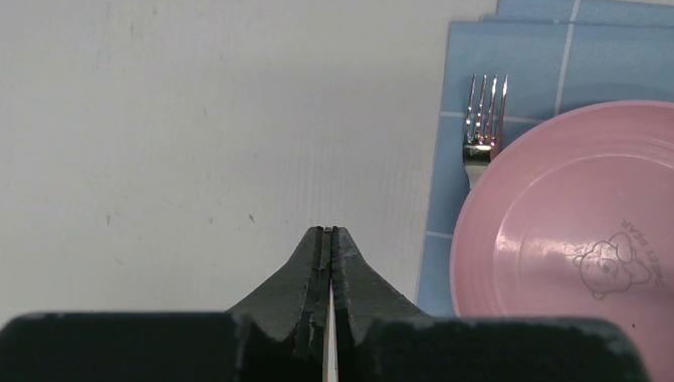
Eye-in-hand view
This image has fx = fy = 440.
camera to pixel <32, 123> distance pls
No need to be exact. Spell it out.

thirty-nine centimetres

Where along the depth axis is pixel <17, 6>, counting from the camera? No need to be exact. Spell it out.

thirty-eight centimetres

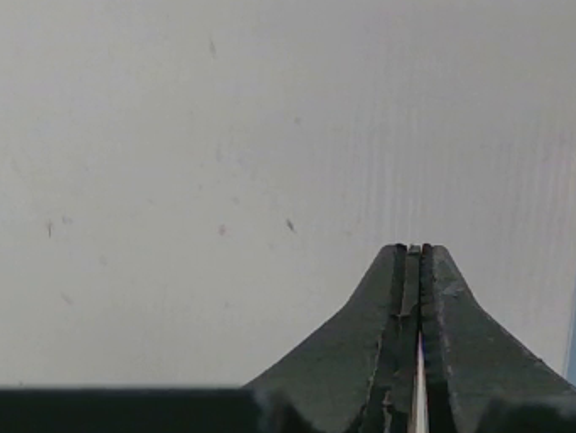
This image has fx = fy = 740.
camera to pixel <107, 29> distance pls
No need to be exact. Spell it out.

thirty-eight centimetres

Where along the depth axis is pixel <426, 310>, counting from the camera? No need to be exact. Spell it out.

ten centimetres

